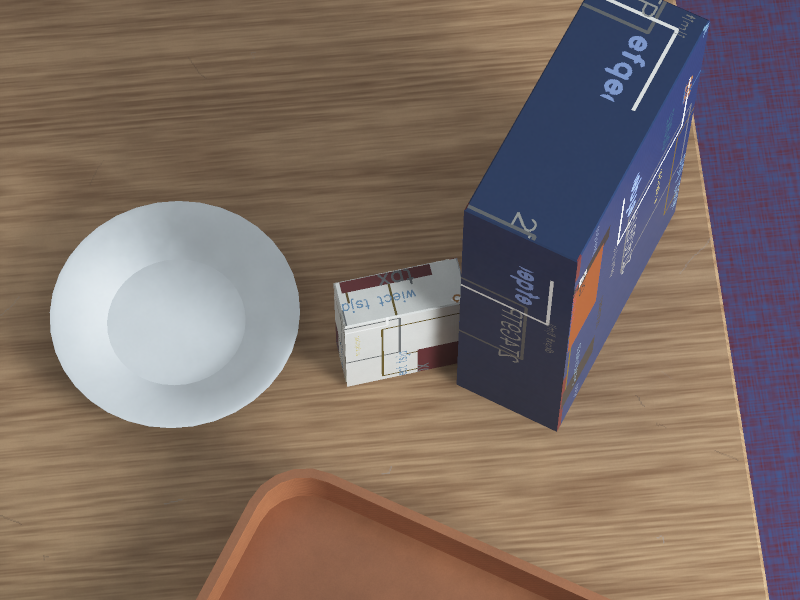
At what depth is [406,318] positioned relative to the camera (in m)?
1.64

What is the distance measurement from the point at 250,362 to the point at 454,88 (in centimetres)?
21.6

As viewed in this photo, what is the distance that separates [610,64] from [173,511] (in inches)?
14.06

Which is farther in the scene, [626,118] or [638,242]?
[638,242]

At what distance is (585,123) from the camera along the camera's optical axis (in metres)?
1.52

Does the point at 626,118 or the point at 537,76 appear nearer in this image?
the point at 626,118

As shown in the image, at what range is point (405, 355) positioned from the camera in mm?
1680

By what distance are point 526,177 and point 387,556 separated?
10.15 inches

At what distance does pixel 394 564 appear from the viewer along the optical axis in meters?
1.65

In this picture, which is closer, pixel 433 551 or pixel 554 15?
pixel 433 551

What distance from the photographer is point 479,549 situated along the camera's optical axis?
1.63 meters

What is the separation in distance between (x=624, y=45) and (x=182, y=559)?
37.7 centimetres

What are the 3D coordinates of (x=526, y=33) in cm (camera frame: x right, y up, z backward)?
(7.5, 15.9, -179.8)

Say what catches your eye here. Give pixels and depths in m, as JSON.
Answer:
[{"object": "box", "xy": [576, 203], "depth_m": 1.504}]

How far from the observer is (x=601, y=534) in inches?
65.48

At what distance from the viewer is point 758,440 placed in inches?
94.37

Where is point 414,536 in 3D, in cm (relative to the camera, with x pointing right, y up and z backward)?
(0.8, -13.0, -165.5)

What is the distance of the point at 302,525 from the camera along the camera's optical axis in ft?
5.45
